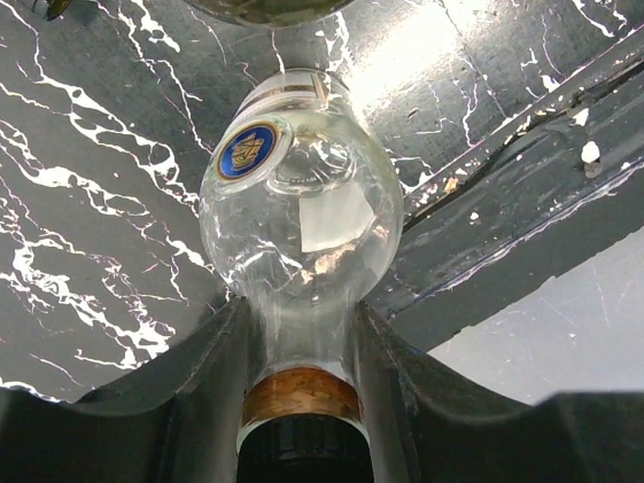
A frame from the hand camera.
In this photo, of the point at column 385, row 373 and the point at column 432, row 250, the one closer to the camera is the point at column 385, row 373.
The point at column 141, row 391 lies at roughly 0.072 meters from the camera.
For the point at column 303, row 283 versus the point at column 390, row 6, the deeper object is the point at column 390, row 6.
